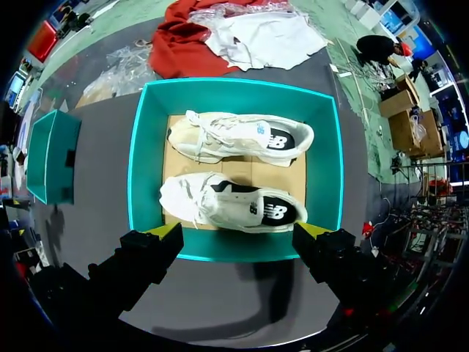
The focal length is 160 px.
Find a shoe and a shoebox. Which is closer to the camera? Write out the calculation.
Shoe: pixel (207, 198), depth ≈ 26.4 cm
Shoebox: pixel (313, 177), depth ≈ 33.3 cm
Compare the depths: 26.4 < 33.3
Closer: shoe
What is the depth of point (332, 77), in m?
1.28
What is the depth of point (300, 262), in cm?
35.6
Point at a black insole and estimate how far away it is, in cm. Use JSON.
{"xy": [281, 213], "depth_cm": 25.7}
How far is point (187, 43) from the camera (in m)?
1.15
